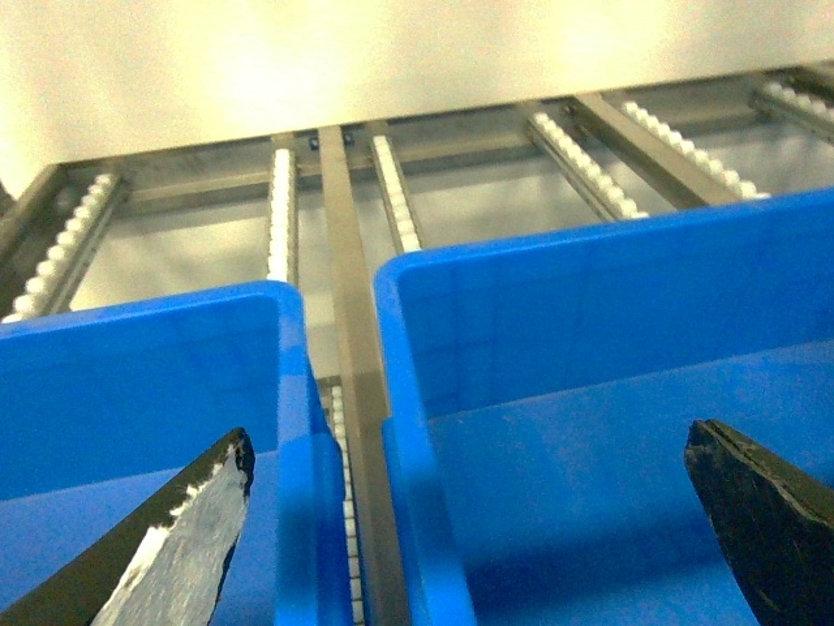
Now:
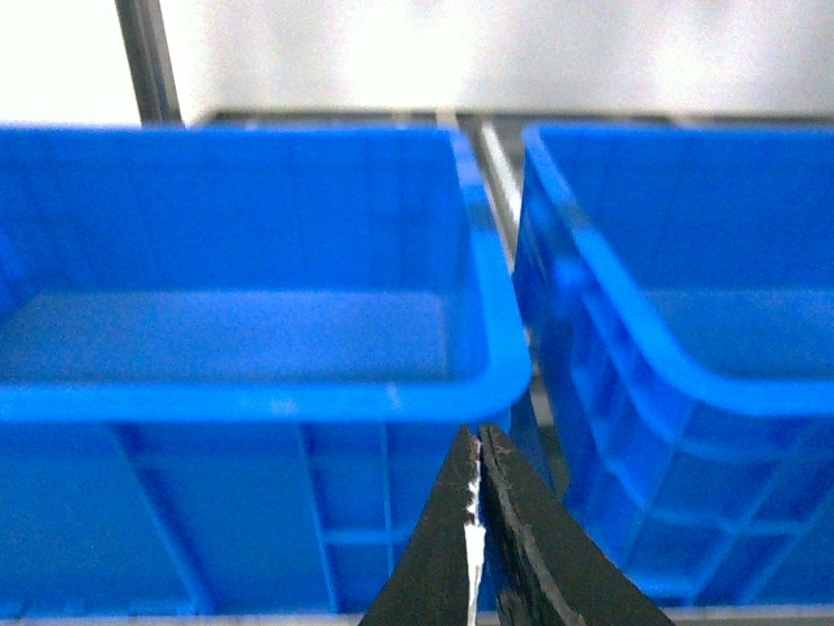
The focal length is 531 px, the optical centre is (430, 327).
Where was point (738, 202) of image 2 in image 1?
[657, 292]
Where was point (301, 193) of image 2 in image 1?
[109, 385]
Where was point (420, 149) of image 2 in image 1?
[248, 316]
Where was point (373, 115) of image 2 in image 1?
[248, 143]
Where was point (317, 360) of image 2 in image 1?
hidden
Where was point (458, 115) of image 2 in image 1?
[343, 128]
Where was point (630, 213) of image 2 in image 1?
[532, 325]
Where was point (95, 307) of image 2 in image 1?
out of view
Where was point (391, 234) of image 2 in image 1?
[243, 401]
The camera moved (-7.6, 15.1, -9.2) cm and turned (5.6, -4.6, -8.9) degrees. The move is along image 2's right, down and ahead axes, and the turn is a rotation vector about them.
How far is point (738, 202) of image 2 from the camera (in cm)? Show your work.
Match in image 1: (657, 292)
Lens distortion: small
Without the rotation = (657, 292) rotated by (-5.6, 4.6, 8.9) degrees = (708, 384)
Parallax in y = 384 - 202 = 182 px
Pixels from centre = 384 - 327 = 57 px
Depth = (focal length * move down - pixels from centre * move ahead) / parallax = (531 * 15.1 - 57 * (-9.2)) / 182 = (8018.1 - (-524.4)) / 182 = 8542.5 / 182 = 46.9 cm
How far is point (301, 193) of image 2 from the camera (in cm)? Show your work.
Match in image 1: (109, 385)
Lens distortion: small
Without the rotation = (109, 385) rotated by (-5.6, 4.6, 8.9) degrees = (153, 388)
Parallax in y = 388 - 193 = 195 px
Pixels from centre = 388 - 327 = 61 px
Depth = (focal length * move down - pixels from centre * move ahead) / parallax = (531 * 15.1 - 61 * (-9.2)) / 195 = (8018.1 - (-561.2)) / 195 = 8579.3 / 195 = 44.0 cm
